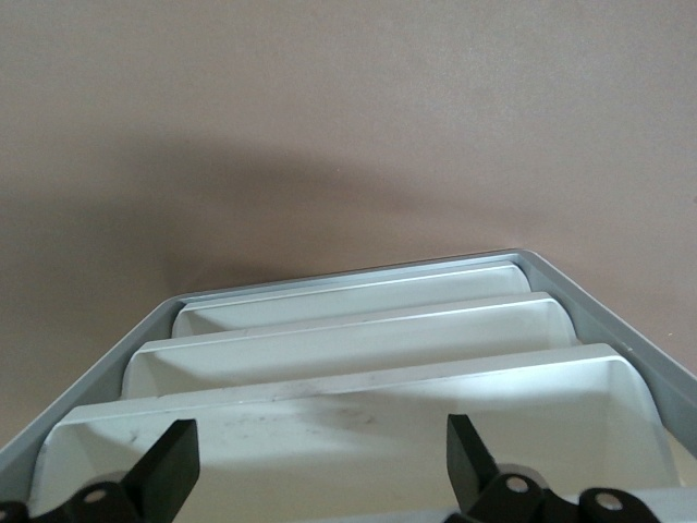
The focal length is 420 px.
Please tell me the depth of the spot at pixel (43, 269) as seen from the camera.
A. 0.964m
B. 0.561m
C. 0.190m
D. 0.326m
D

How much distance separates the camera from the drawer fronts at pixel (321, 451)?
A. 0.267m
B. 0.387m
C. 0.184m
C

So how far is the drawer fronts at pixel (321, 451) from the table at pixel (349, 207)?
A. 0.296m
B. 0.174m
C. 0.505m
B

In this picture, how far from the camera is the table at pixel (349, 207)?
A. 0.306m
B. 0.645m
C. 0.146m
A

